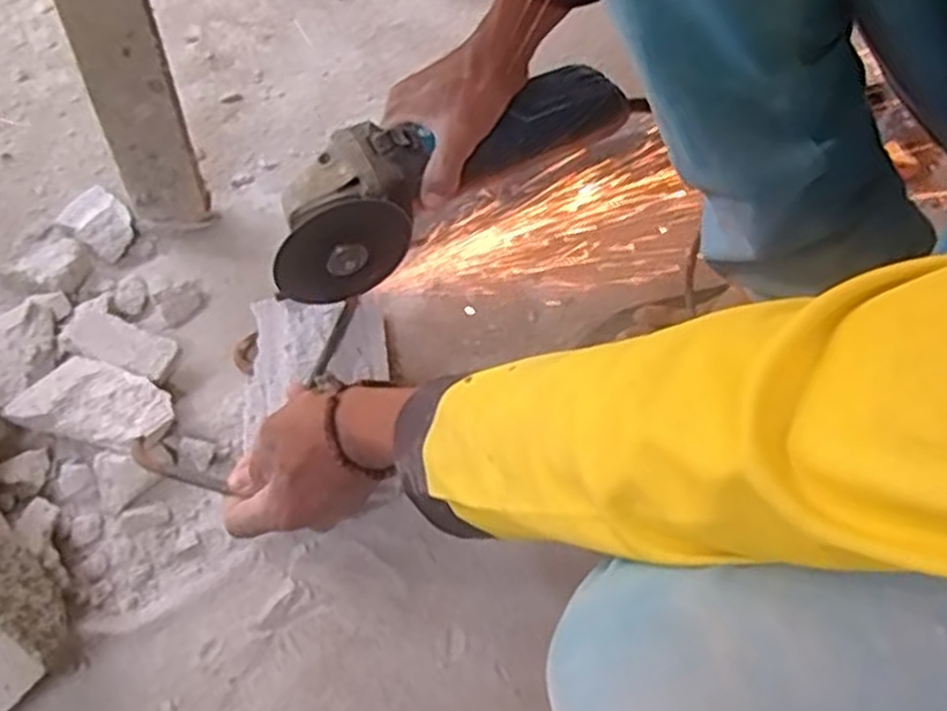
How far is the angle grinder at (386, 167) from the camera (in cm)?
59.8
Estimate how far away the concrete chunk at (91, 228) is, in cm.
67.5
